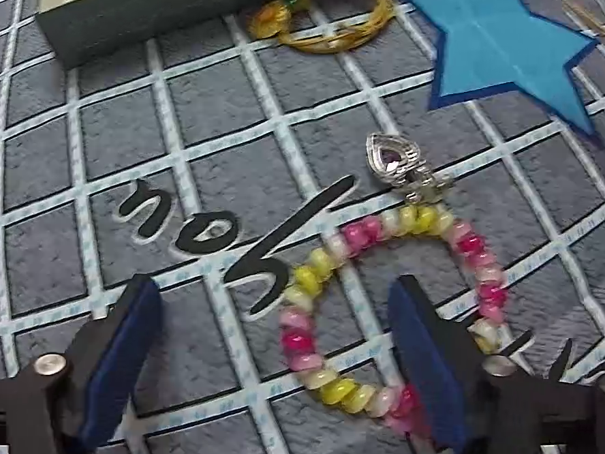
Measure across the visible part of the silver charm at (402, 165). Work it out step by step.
Actual size ~ 3.3 cm
Edges: (367, 137), (440, 195)
Size in the image = sqrt((440 - 367)**2 + (195 - 137)**2) = 93 px
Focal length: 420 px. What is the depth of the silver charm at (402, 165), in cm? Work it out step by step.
Depth = focal length * actual size / size in the image = 420 * 3.3 / 93 = 14.9 cm
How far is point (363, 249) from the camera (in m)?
0.131
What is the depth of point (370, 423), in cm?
10.3
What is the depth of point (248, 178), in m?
0.146
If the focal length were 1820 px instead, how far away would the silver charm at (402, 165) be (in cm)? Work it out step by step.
Depth = focal length * actual size / size in the image = 1820 * 3.3 / 93 = 64.6 cm
